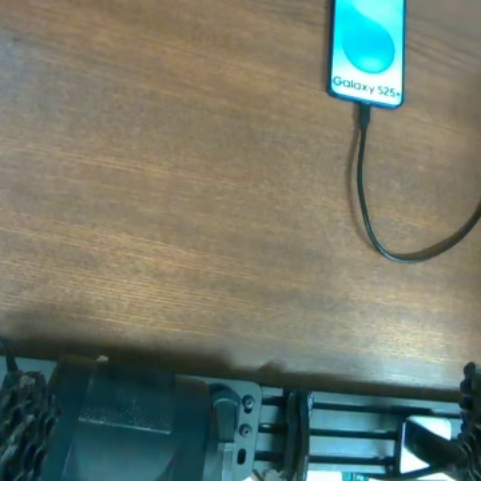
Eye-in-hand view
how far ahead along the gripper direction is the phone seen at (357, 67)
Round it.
0.36 m.
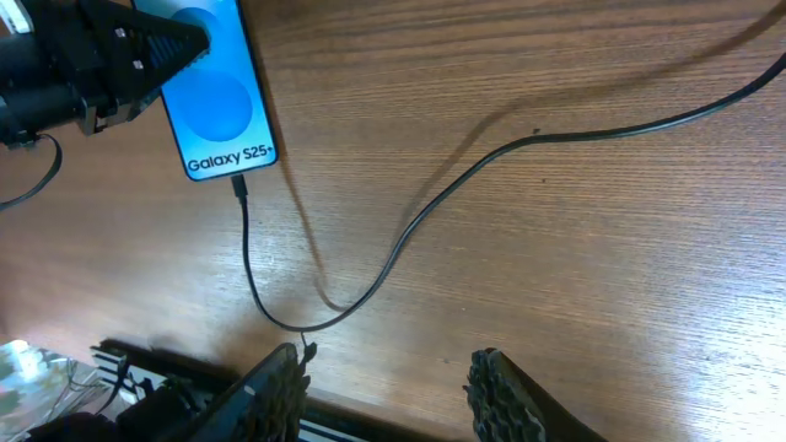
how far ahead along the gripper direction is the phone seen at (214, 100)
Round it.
0.26 m.
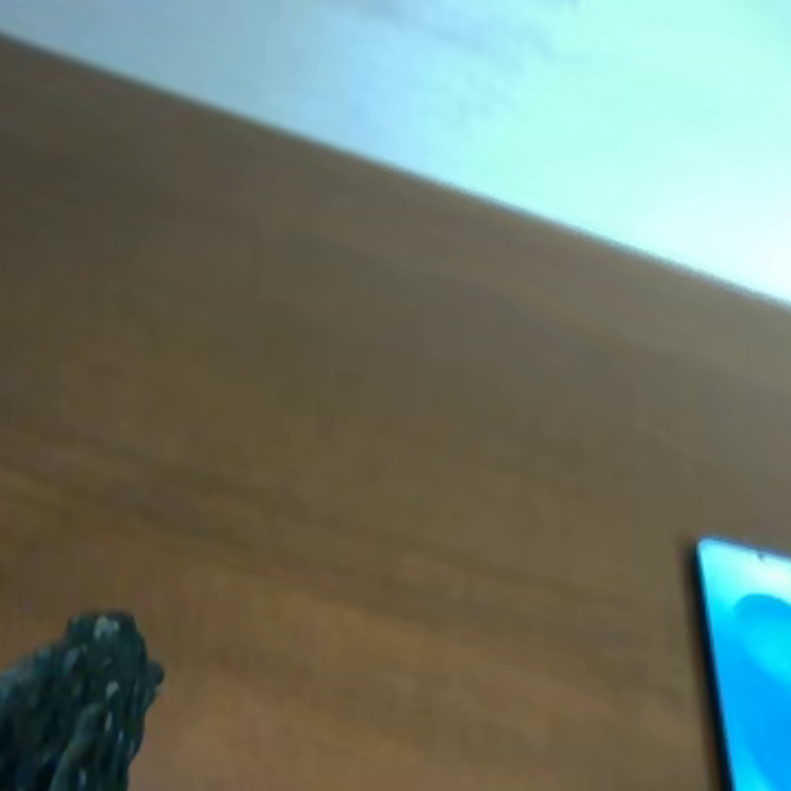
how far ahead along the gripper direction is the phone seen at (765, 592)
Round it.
0.20 m.
